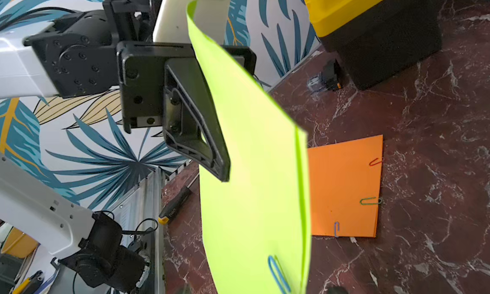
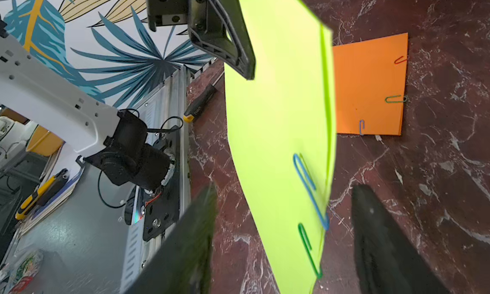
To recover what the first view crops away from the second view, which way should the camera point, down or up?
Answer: Down
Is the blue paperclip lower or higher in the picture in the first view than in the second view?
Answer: Lower
